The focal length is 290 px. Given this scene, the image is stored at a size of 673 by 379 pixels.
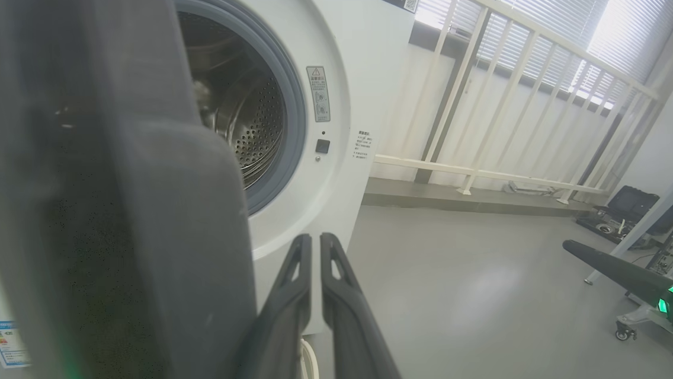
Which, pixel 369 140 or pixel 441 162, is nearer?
pixel 369 140

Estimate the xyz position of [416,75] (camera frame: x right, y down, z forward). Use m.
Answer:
(0.367, -0.524, 1.355)

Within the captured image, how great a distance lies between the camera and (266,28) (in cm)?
37.3

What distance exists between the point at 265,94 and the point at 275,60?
55mm

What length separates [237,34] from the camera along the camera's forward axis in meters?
0.363

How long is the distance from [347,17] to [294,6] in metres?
0.070

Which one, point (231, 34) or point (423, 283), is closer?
point (231, 34)

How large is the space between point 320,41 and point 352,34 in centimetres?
4.4

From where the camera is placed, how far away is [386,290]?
0.888 m

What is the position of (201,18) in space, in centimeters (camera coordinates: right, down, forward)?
(-16.6, -21.0, 34.7)

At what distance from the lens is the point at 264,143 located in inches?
18.11

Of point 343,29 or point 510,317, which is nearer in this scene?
point 343,29

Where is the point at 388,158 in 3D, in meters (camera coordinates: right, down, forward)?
(0.265, -0.155, 1.507)

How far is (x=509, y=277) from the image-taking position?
1078 millimetres

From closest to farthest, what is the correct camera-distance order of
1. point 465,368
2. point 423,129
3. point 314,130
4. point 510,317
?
point 314,130 → point 465,368 → point 510,317 → point 423,129

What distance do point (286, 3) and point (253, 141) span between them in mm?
198

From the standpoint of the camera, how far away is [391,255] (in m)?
1.066

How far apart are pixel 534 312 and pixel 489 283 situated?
0.150m

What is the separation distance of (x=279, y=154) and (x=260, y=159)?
3.3 cm

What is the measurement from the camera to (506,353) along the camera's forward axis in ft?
2.491

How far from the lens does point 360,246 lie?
1070 mm

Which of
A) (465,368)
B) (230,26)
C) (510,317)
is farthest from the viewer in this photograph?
(510,317)

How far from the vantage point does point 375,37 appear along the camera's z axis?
0.403 metres
